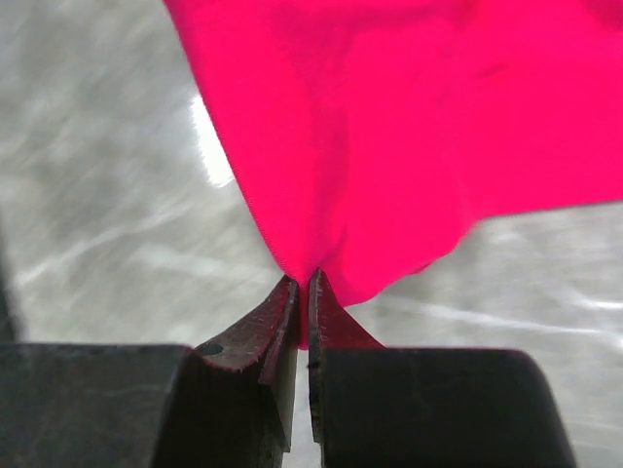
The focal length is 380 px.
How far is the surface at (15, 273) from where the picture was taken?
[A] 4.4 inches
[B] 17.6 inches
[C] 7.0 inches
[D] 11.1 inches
D
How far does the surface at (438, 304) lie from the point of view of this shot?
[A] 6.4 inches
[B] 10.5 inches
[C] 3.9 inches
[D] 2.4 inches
B
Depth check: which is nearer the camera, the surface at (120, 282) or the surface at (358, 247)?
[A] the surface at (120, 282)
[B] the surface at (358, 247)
B
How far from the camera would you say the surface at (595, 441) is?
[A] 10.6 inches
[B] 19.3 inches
A
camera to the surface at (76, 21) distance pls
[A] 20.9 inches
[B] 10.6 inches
B
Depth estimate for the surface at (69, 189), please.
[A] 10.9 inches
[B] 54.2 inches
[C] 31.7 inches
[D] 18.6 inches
A
